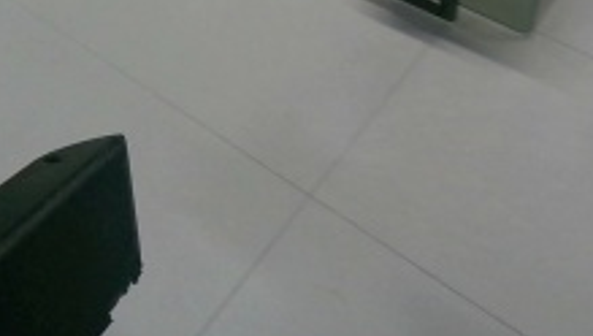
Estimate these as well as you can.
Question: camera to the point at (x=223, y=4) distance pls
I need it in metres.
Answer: About 0.228 metres

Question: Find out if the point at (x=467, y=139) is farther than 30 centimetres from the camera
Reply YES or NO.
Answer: NO

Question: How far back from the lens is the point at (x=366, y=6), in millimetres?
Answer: About 214 millimetres

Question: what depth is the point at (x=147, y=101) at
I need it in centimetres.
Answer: About 21.5 centimetres

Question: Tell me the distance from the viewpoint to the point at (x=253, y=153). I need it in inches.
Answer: About 7.8 inches

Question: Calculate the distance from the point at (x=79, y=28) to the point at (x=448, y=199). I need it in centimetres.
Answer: About 15.7 centimetres

